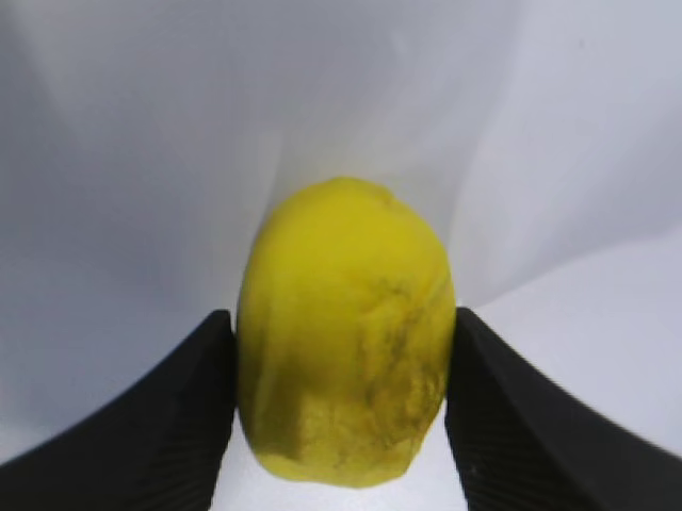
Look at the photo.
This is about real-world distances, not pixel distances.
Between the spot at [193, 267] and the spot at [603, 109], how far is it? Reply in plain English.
The actual distance between the spot at [603, 109] and the spot at [193, 267] is close to 10.3 centimeters.
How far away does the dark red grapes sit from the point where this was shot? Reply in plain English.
I can't see the dark red grapes here.
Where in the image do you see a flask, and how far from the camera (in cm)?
No flask in view, so I can't say.
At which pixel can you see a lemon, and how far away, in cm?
[346, 335], 9.7 centimeters
